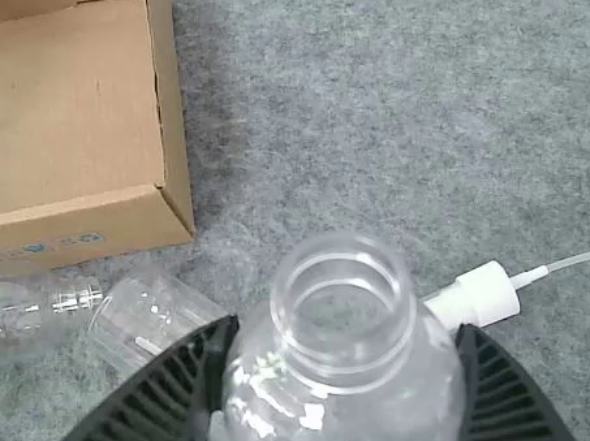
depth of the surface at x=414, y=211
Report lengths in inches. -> Close to 11 inches.
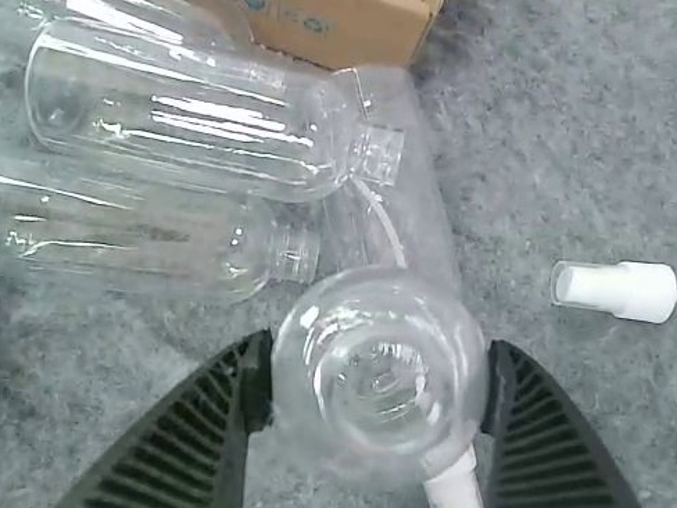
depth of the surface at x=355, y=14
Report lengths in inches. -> Close to 9 inches.
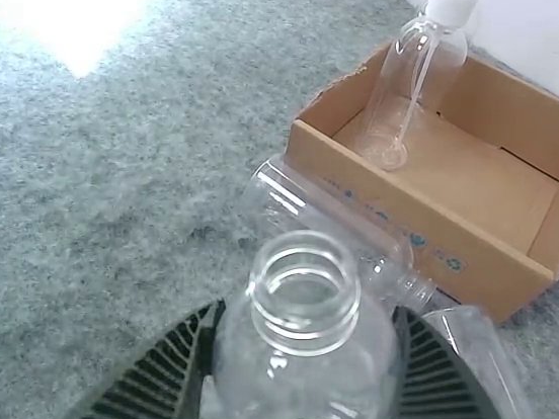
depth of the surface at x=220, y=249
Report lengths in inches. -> Close to 10 inches.
